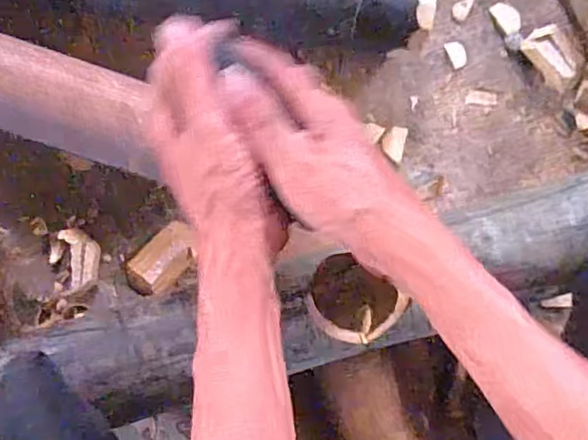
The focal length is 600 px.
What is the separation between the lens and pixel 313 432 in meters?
0.488

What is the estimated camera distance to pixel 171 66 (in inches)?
12.29

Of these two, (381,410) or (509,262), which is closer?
(509,262)

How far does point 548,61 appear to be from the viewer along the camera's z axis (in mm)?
531

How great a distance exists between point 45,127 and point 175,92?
17.7 centimetres

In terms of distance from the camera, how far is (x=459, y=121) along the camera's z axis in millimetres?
532

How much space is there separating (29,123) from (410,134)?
12.32 inches

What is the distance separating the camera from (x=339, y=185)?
30.6 cm

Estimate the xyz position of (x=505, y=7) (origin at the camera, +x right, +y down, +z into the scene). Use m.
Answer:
(0.180, -0.185, 0.533)

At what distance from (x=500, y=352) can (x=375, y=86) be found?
0.947ft

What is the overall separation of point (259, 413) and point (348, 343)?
0.134 m

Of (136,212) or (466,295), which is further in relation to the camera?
(136,212)

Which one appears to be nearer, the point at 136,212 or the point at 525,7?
the point at 136,212

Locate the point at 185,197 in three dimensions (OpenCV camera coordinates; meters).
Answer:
(-0.059, -0.013, 0.320)

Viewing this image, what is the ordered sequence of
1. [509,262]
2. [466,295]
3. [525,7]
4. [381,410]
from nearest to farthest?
1. [466,295]
2. [509,262]
3. [381,410]
4. [525,7]

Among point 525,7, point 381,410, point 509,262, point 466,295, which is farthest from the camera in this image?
point 525,7

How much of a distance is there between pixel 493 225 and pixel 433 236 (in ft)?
0.471

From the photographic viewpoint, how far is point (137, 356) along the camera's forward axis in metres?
0.390

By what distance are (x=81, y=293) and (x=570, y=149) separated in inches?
16.92

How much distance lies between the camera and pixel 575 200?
1.427 feet

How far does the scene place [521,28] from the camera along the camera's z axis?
21.09 inches

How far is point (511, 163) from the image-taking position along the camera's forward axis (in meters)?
0.537

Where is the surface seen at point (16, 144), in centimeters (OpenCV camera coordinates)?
(-22.1, -6.1, 45.2)
